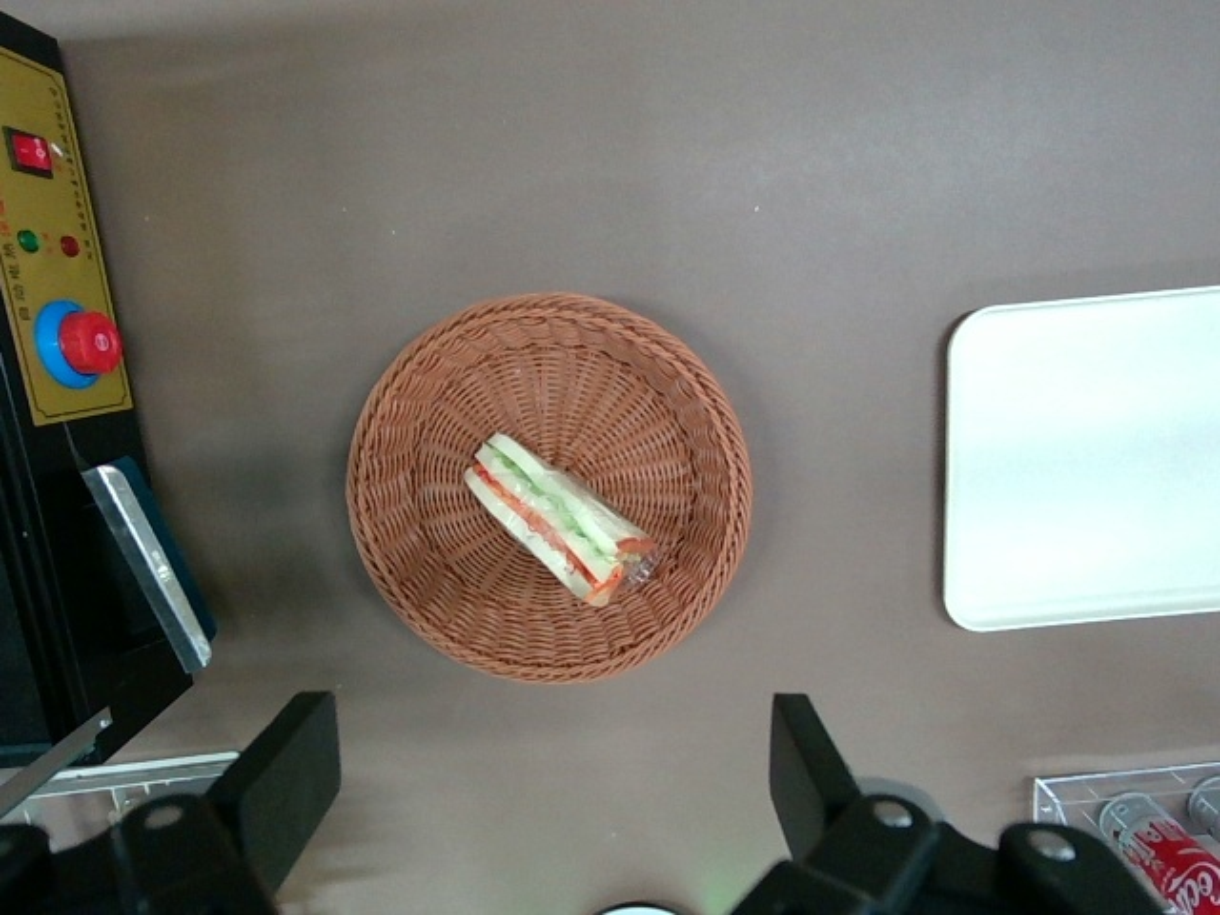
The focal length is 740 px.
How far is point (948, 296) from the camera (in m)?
0.553
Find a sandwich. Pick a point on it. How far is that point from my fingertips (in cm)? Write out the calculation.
Where the fingertips would meet: at (560, 704), depth ~ 16.3 cm
Sandwich: at (559, 519), depth ~ 49.9 cm
Forward = object depth - fingertip depth = 49.9 - 16.3 = 33.6 cm
Right of the fingertips ~ -2.5 cm
Down from the fingertips ~ -1.7 cm
Distance = sqrt(forward**2 + right**2 + down**2) = sqrt(33.6**2 + (-2.5)**2 + (-1.7)**2) = 33.7 cm
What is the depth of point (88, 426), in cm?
50.2
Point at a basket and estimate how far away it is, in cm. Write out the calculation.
Position in the image: (422, 422)
Edge pixels: (345, 488), (752, 488)
Apparent size = 752 - 345 = 407 px
True size ~ 29.5 cm
Distance = focal length * true size / apparent size = 740 * 29.5 / 407 = 53.6 cm
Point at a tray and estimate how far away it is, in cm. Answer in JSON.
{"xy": [1089, 458], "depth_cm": 58.0}
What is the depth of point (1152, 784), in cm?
65.3
